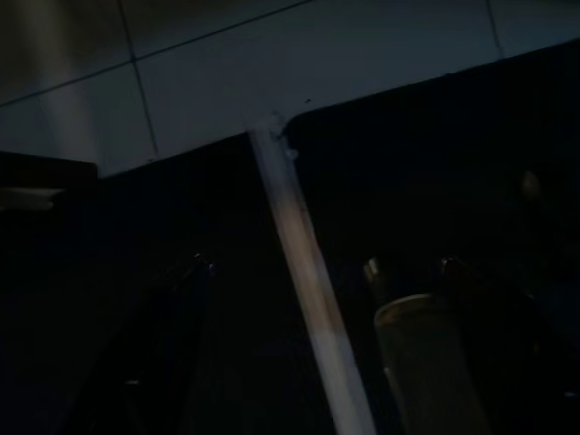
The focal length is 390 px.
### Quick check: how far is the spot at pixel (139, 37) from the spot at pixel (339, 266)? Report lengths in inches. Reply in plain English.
The straight-line distance between the spot at pixel (139, 37) and the spot at pixel (339, 266) is 20.8 in.

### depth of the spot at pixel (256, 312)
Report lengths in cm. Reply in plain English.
From where the picture was taken, the spot at pixel (256, 312) is about 67.5 cm away.

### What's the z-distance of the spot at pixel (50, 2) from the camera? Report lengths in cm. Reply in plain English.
From where the picture was taken, the spot at pixel (50, 2) is about 70.4 cm away.

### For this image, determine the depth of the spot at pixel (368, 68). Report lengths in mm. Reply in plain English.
Seen from the camera, the spot at pixel (368, 68) lies at a depth of 610 mm.

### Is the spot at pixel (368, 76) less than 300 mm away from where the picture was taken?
Nope.

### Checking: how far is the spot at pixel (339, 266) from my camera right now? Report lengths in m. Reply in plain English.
The depth of the spot at pixel (339, 266) is 0.646 m.

